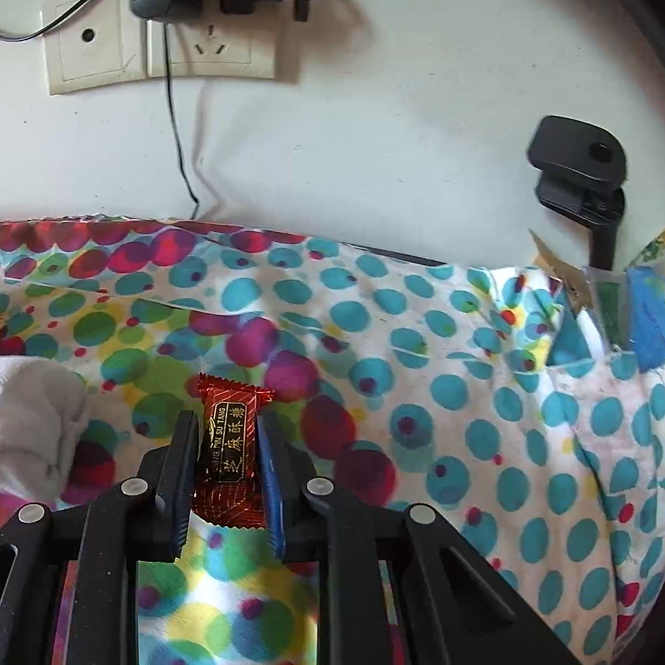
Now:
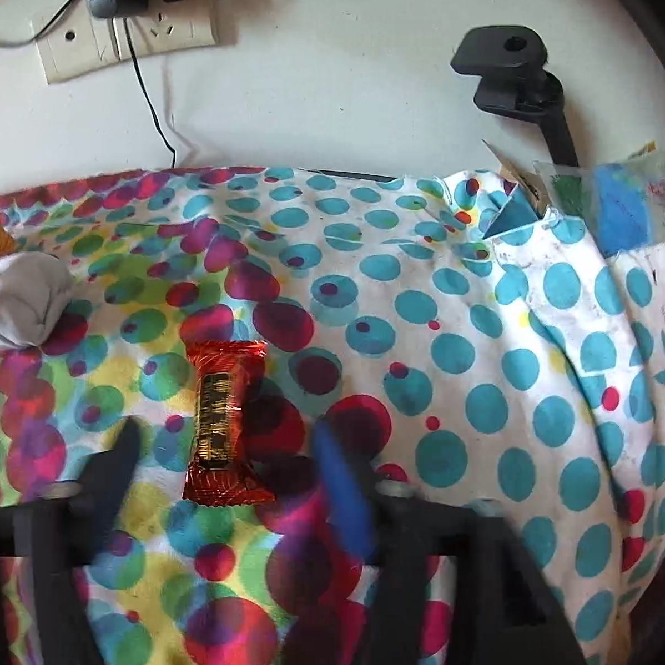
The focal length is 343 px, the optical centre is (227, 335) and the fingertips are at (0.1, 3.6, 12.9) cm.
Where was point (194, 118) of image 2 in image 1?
[228, 164]
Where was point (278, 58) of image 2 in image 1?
[343, 110]
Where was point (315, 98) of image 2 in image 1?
[375, 164]
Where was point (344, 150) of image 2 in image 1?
[393, 224]
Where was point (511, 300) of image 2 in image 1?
[557, 423]
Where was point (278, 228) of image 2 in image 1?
[341, 333]
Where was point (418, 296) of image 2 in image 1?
[484, 426]
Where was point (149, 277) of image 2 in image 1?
[189, 396]
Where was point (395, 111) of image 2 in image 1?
[455, 190]
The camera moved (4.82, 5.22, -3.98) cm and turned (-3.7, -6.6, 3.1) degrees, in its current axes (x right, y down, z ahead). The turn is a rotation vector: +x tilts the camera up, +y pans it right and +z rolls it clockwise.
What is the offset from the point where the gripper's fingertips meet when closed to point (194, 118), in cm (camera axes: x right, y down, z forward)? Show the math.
Match in image 1: (228, 164)
Lens distortion: too large to triangulate
Depth ≈ 25.5 cm
Right of the camera ≈ -2.9 cm
Down from the camera ≈ -19.0 cm
From the fingertips = (right, down, depth) − fingertips = (-2.9, -19.0, 25.5) − (0.1, 3.6, 12.9) = (-3.0, -22.6, 12.6) cm
Would the fingertips close on that exact spot? no
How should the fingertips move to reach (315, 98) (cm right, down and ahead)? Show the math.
Match in image 1: (375, 164)
Lens distortion: noticeable, but triangulation still works here
With the camera's turn undone = (375, 164) rotated by (3.7, 6.6, -3.1) degrees = (420, 114)
Shift in x = 420 − 315 = 105 px
Pixels from centre = 420 − 227 = 193 px
Depth = (focal length × move right − pixels from centre × move ahead) / shift = (343 × 4.82 − 193 × (-3.98)) / 105 = (1653.26 − (-768.14)) / 105 = 2421.4 / 105 = 23.1 cm
Right of the camera ≈ 7.4 cm
Down from the camera ≈ -20.0 cm
From the fingertips = (right, down, depth) − fingertips = (7.4, -20.0, 23.1) − (0.1, 3.6, 12.9) = (7.3, -23.6, 10.2) cm
Would the fingertips close on that exact spot? no
